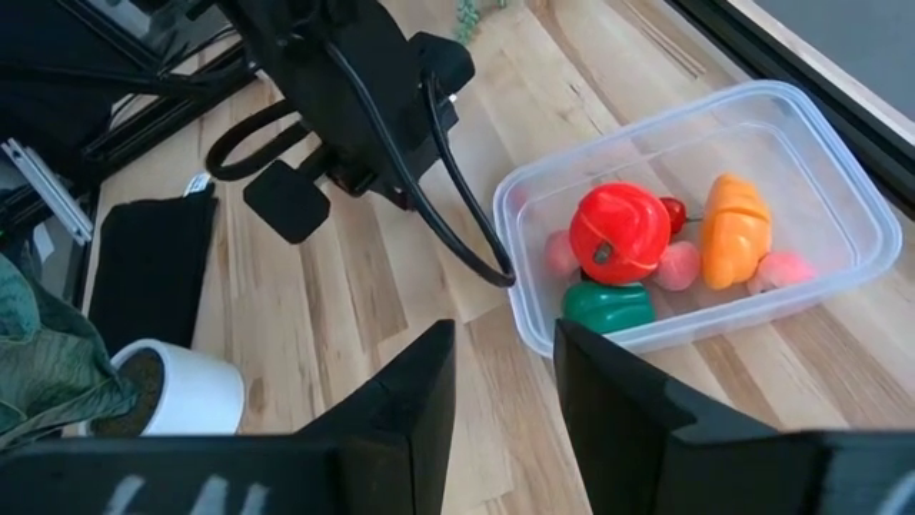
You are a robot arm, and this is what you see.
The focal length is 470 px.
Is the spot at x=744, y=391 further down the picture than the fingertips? yes
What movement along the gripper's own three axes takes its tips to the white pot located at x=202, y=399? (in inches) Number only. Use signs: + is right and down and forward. -8.8, 7.1, 8.2
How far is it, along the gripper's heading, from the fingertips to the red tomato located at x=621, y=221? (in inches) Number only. 6.2
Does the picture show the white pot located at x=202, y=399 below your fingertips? yes
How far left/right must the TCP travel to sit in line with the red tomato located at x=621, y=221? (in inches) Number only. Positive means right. 3.0
